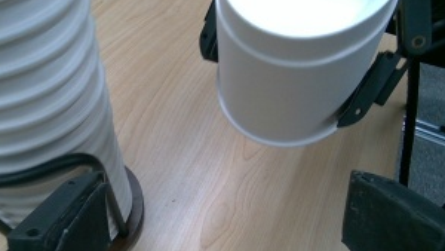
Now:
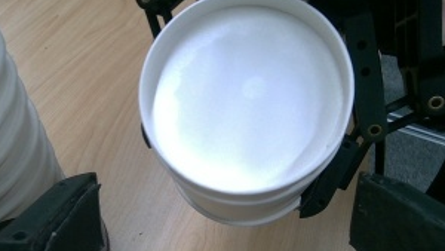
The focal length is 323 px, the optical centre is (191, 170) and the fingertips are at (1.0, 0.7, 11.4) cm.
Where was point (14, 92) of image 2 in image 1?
[90, 46]
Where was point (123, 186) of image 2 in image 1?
[159, 157]
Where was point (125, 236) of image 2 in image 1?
[159, 202]
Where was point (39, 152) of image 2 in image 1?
[102, 102]
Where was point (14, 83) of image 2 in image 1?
[91, 37]
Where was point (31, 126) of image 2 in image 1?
[99, 79]
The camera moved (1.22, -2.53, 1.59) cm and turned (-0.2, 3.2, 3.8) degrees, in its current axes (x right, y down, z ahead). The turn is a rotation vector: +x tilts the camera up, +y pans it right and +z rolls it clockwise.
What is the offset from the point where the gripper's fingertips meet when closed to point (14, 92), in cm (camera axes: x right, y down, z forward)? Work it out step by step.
Match in image 1: (90, 46)
Lens distortion: small
Corrected for the turn = (90, 46) rotated by (0.2, -3.2, -3.8) degrees = (61, 50)
Parallax in x = 61 - 14 = 47 px
Pixels from centre = 61 - 191 = -130 px
Depth = (focal length * move right - pixels from centre * move ahead) / parallax = (323 * 1.22 - (-130) * 1.59) / 47 = (394.06 - (-206.7)) / 47 = 600.76 / 47 = 12.8 cm
Right of the camera = (x - centre x) * depth / focal length = (14 - 191) * 12.8 / 323 = -7.0 cm
Down from the camera = (y - centre y) * depth / focal length = (92 - 170) * 12.8 / 323 = -3.1 cm
Offset = (right, down, depth) - fingertips = (-7.0, -3.1, 12.8) - (1.0, 0.7, 11.4) = (-8.0, -3.8, 1.4) cm
Between the fingers? no
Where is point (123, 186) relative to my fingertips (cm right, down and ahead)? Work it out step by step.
Match in image 1: (159, 157)
Lens distortion: small
Corrected for the turn = (159, 157) rotated by (0.2, -3.2, -3.8) degrees = (140, 159)
Parallax in y = 159 - 186 = -27 px
Pixels from centre = 159 - 170 = -11 px
Depth = (focal length * move down - pixels from centre * move ahead) / parallax = (323 * (-2.53) - (-11) * 1.59) / (-27) = (-817.19 - (-17.49)) / (-27) = -799.7 / (-27) = 29.6 cm
Right of the camera = (x - centre x) * depth / focal length = (123 - 191) * 29.6 / 323 = -6.2 cm
Down from the camera = (y - centre y) * depth / focal length = (186 - 170) * 29.6 / 323 = 1.5 cm
Offset = (right, down, depth) - fingertips = (-6.2, 1.5, 29.6) - (1.0, 0.7, 11.4) = (-7.2, 0.8, 18.2) cm
Between the fingers? no
